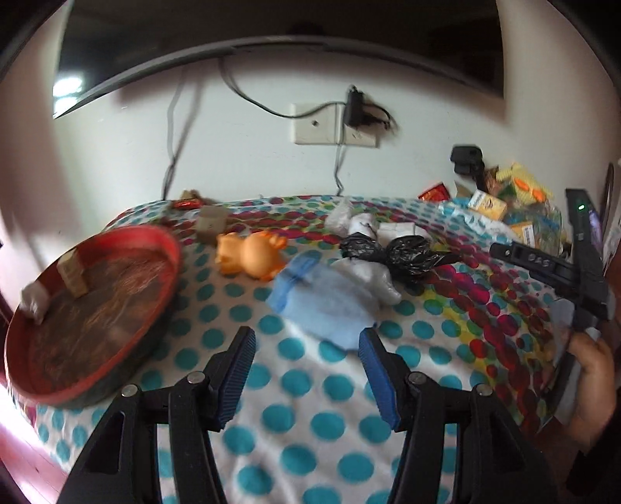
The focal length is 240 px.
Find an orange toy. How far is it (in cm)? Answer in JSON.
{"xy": [255, 254], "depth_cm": 25.7}
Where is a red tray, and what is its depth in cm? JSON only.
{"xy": [126, 308], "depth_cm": 22.7}
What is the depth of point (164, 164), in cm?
41.7
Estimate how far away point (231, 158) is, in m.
0.436
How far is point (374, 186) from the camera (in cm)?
50.6
